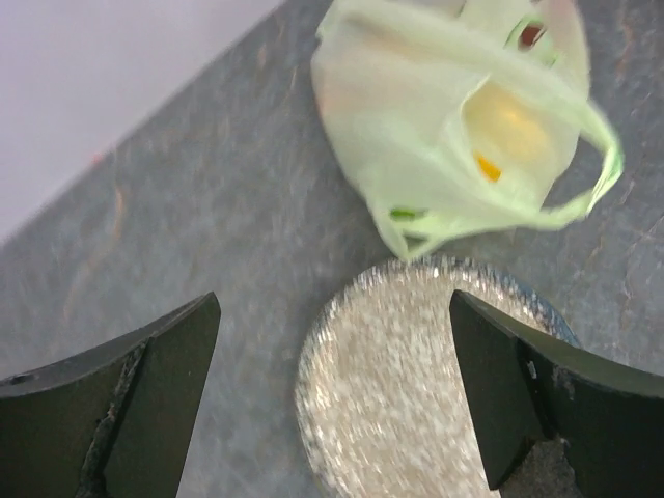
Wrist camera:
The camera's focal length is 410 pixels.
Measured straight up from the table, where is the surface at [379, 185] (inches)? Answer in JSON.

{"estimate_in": 4.8}

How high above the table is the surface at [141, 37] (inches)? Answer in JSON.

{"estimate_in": 3.4}

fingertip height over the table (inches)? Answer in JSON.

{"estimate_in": 11.0}

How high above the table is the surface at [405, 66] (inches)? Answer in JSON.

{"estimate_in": 6.1}

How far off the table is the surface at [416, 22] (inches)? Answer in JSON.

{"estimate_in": 6.2}

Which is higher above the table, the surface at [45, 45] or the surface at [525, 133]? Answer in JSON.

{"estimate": "surface at [45, 45]"}

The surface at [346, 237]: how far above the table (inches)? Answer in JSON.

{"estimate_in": 0.0}

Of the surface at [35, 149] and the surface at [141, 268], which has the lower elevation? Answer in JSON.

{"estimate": "surface at [141, 268]"}

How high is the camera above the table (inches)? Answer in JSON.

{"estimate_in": 16.7}

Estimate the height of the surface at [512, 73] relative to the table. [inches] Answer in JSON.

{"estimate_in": 8.0}

